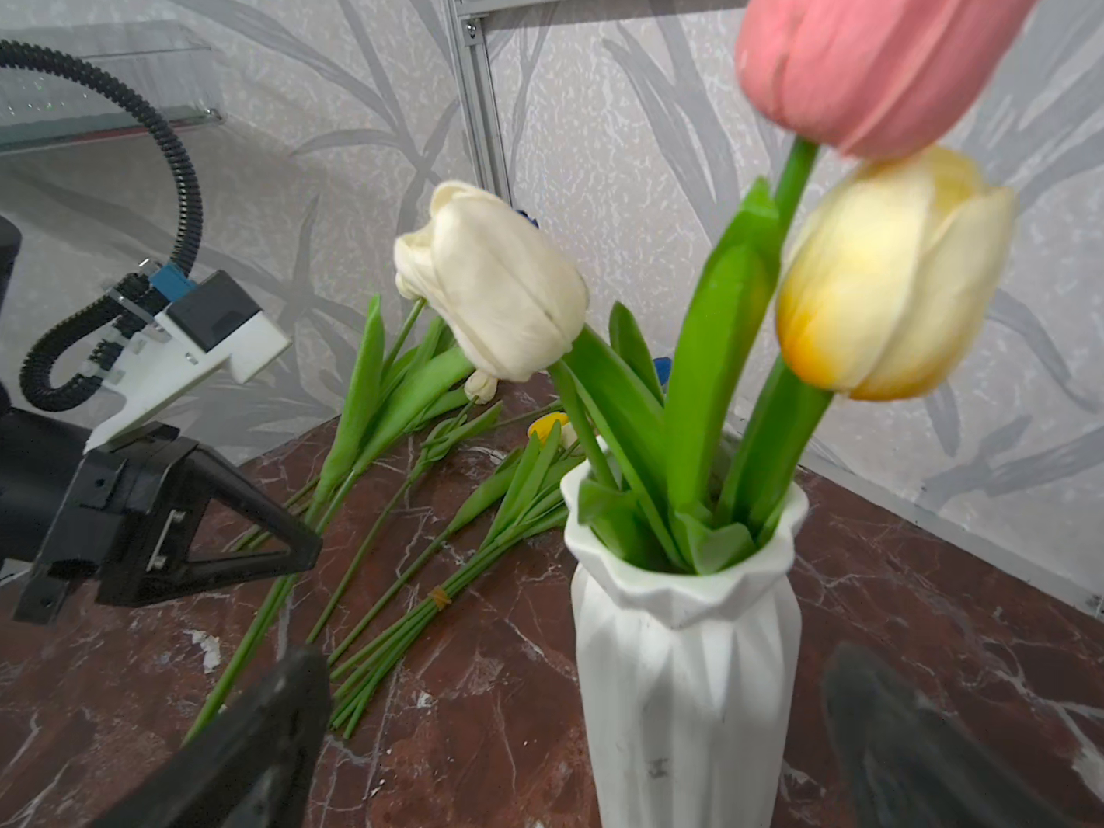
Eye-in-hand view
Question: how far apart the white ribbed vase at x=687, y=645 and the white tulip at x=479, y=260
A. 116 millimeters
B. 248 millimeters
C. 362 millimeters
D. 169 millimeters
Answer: A.

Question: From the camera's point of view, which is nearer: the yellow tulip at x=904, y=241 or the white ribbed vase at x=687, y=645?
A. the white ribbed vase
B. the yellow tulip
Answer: B.

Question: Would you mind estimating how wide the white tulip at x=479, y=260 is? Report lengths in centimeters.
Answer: 2.6 centimeters

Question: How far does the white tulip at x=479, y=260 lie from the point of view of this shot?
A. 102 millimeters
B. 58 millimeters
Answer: A.

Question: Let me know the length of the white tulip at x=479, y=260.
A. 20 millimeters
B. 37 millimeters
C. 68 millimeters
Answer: B.

